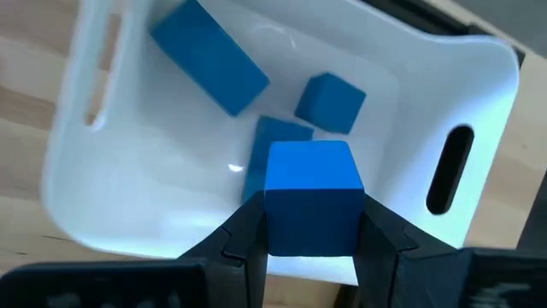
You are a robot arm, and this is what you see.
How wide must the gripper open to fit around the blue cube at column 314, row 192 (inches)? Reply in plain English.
Just about 1.2 inches.
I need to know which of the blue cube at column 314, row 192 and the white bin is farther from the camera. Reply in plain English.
My answer is the white bin.
